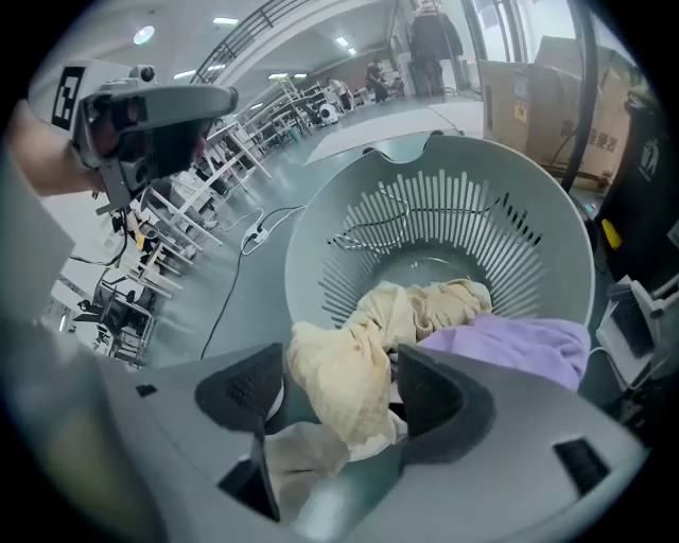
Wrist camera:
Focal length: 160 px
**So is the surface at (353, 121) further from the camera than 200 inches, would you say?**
Nope.

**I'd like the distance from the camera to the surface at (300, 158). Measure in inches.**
61.6

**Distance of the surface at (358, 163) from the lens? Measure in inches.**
10.1

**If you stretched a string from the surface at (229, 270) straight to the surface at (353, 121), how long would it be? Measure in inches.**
102.1

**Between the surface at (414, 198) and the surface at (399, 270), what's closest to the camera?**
surface at (414, 198)

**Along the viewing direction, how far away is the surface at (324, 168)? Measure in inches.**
42.6

